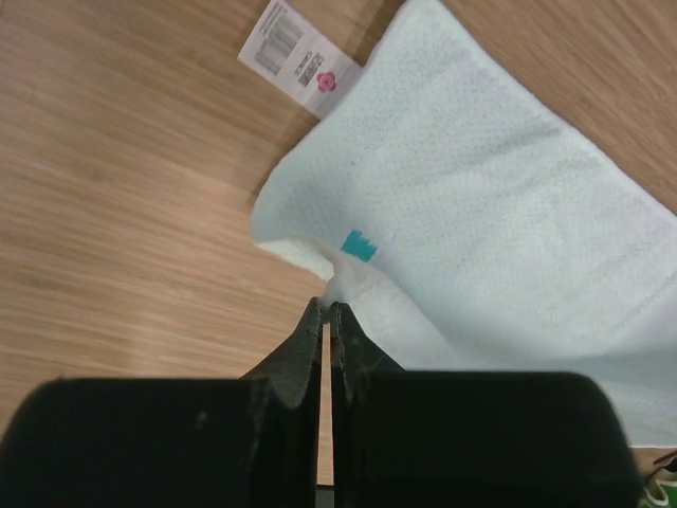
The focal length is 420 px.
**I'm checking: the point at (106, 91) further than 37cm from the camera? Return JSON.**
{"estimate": false}

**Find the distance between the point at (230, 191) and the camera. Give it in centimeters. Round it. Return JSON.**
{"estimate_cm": 21}

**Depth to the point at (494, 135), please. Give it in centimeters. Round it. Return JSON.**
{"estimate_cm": 23}

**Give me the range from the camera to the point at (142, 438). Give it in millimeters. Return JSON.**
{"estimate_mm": 31}

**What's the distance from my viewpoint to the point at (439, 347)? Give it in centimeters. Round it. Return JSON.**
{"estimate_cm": 31}

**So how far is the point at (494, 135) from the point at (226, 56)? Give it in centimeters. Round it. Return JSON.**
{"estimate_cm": 15}

